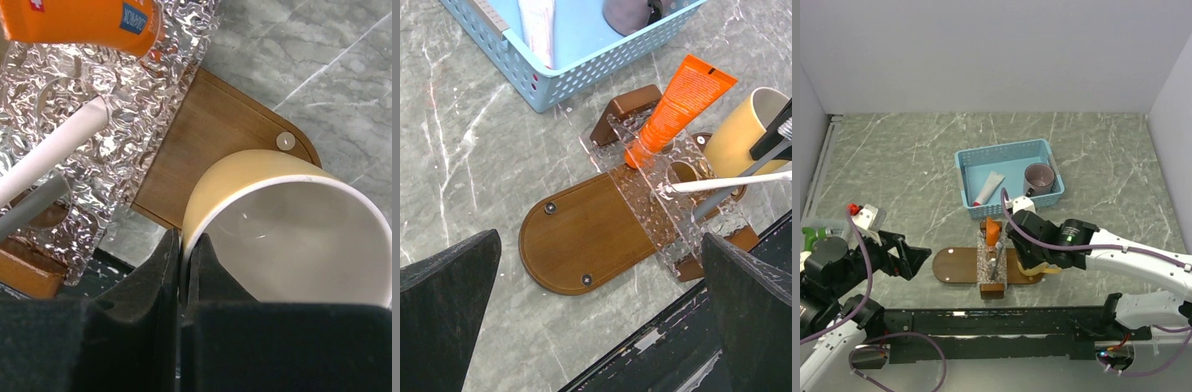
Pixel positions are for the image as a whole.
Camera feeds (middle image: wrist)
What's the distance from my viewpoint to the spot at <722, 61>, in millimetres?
approx. 556 mm
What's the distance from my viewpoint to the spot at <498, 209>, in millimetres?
approx. 362 mm
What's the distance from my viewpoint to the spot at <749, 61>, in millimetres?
approx. 579 mm
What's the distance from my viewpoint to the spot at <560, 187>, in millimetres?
approx. 391 mm
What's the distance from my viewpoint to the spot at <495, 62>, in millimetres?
approx. 411 mm
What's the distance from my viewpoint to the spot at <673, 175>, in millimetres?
approx. 340 mm
